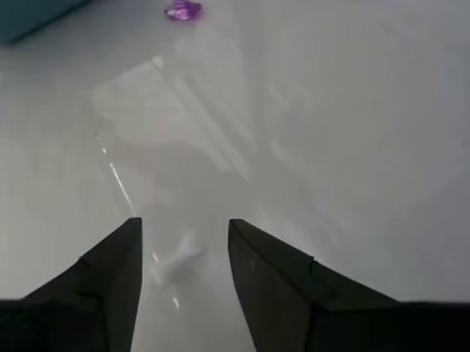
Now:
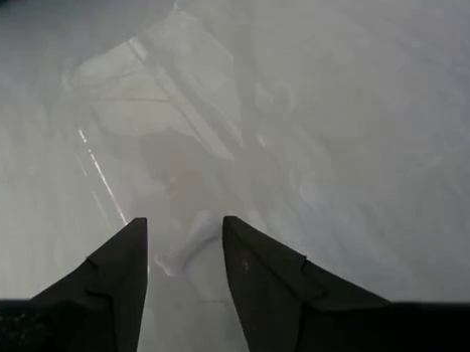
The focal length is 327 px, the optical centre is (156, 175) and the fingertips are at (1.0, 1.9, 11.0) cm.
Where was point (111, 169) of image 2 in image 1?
[125, 178]
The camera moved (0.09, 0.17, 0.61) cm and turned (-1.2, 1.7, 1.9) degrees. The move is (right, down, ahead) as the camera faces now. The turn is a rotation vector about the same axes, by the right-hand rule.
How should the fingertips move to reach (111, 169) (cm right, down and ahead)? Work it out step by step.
Same point in image 1: (125, 178)
Lens distortion: small
Corrected for the turn = (125, 178) rotated by (1.2, -1.7, -1.9) degrees = (115, 172)
Parallax in x = 115 - 111 = 4 px, too small to triangulate
Estimated depth ≈ 12.0 cm
Right of the camera = (x - centre x) * depth / focal length = (111 - 156) * 12.0 / 327 = -1.7 cm
Down from the camera = (y - centre y) * depth / focal length = (169 - 175) * 12.0 / 327 = -0.2 cm
Offset = (right, down, depth) - fingertips = (-1.7, -0.2, 12.0) - (1.0, 1.9, 11.0) = (-2.7, -2.1, 1.0) cm
Is that point where the fingertips would close? no
